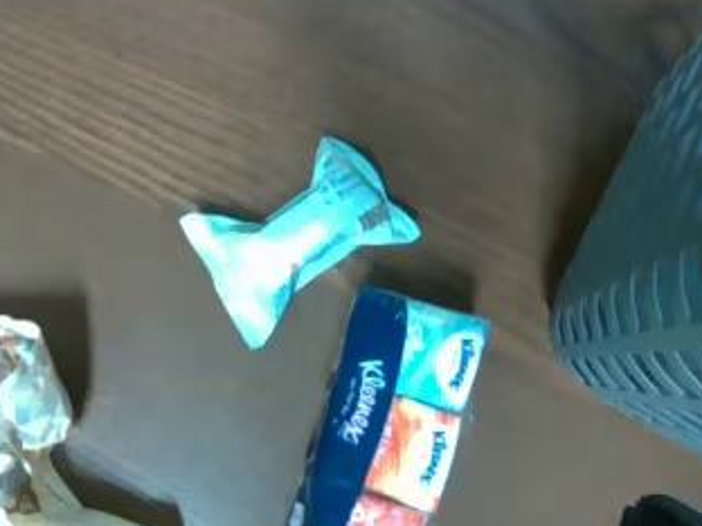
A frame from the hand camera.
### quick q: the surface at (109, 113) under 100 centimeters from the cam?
Yes

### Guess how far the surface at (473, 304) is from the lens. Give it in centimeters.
46.9

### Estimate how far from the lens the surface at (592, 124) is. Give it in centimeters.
50.1

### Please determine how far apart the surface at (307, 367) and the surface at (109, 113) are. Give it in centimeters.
20.8

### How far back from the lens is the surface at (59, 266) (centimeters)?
44.2

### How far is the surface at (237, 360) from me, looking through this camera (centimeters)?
44.4

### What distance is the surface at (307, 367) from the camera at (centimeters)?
44.9

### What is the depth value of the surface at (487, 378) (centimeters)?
46.1

